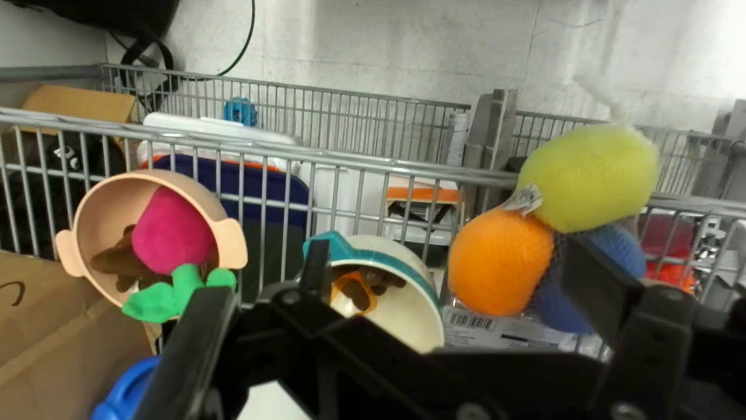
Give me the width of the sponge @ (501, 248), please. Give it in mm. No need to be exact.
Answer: 64
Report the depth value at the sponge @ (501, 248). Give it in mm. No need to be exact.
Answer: 291
